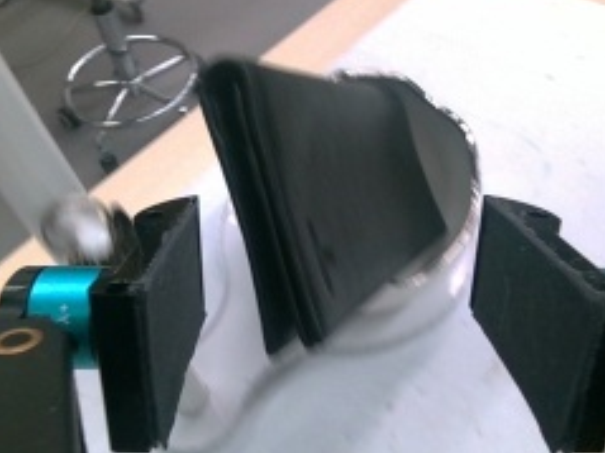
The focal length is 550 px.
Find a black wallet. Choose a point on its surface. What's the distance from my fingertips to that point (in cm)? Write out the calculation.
Where the fingertips would meet: at (338, 269), depth ≈ 11.4 cm
Black wallet: at (340, 218), depth ≈ 19.9 cm
Ahead = object depth − fingertip depth = 19.9 − 11.4 = 8.5 cm
Right of the fingertips ≈ 0.8 cm
Down from the fingertips ≈ -1.3 cm
Total distance = √(ahead² + right² + down²) = √(8.5² + 0.8² + (-1.3)²) = 8.6 cm
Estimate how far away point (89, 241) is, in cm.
15.8
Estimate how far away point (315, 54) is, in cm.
50.6
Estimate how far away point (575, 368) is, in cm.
7.7
